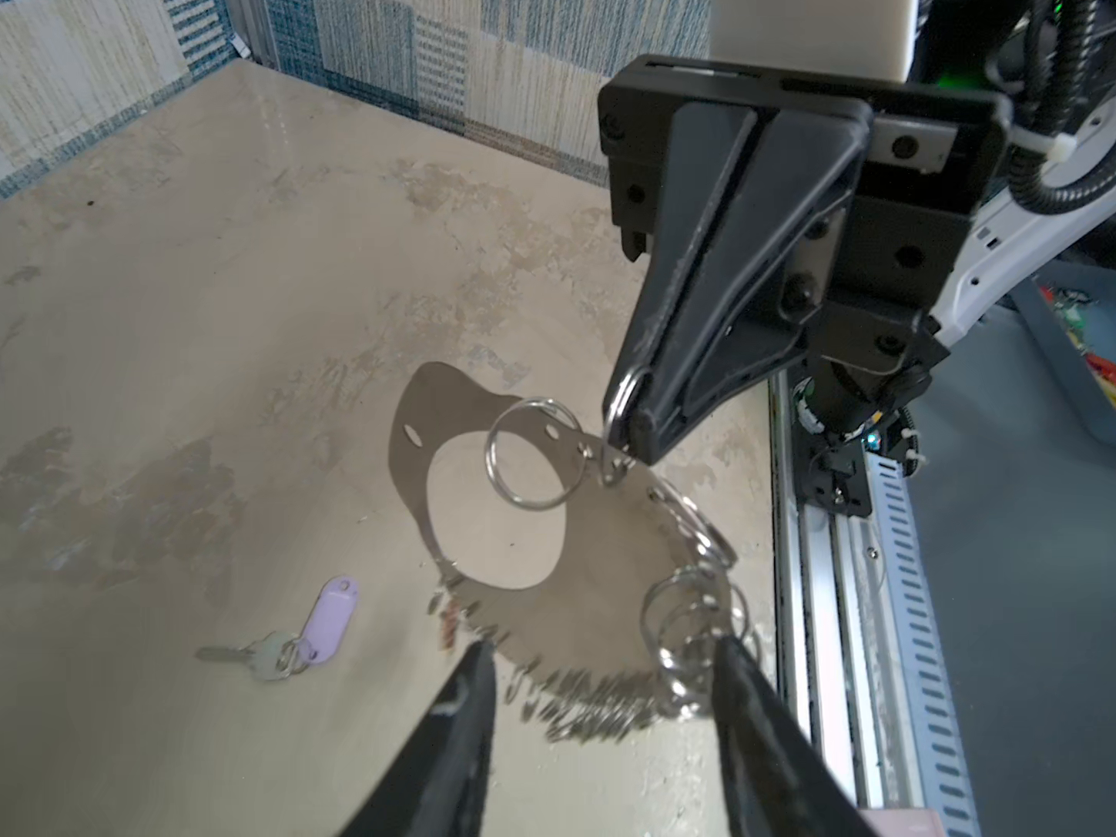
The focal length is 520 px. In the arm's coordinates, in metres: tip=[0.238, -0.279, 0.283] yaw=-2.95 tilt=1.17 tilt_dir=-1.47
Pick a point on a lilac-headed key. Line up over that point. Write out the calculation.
Lilac-headed key: at (318, 631)
Spot straight below the gripper: (508, 770)
Error right in the image ≈ -0.122 m
Error up in the image ≈ 0.062 m
Image right, in the arm's axes = (cos(yaw), sin(yaw)) = (cos(-2.95), sin(-2.95)) = (-0.982, -0.190)
Image up, in the arm's axes = (-sin(yaw), cos(yaw)) = (0.190, -0.982)
Move = error right · image right + error up · image up = -0.122 · (-0.982, -0.190) + 0.062 · (0.190, -0.982) = (0.132, -0.038) m
New position = tip + move = (0.238, -0.279) + (0.132, -0.038) = (0.370, -0.317) m
Distance to move = √(0.132² + (-0.038)²) = 0.137 m
Lined up already (within 0.02 m)? 0.137 ≥ 0.02, so no
